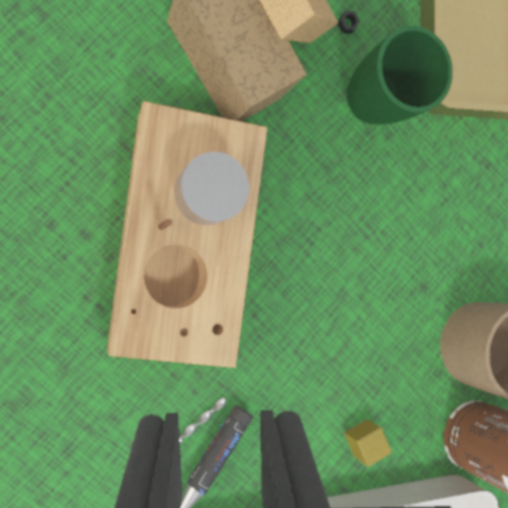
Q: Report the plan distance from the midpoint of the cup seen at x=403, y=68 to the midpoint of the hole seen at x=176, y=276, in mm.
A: 245 millimeters
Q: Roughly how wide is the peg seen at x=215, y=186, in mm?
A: 48 millimeters
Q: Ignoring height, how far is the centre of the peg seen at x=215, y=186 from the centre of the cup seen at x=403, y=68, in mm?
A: 189 millimeters
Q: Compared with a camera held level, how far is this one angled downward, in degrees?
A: 72 deg
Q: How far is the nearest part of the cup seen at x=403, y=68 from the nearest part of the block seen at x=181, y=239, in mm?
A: 89 millimeters
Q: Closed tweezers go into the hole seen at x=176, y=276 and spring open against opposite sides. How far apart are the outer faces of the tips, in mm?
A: 48 millimeters
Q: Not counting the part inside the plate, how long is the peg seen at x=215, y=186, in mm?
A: 33 millimeters
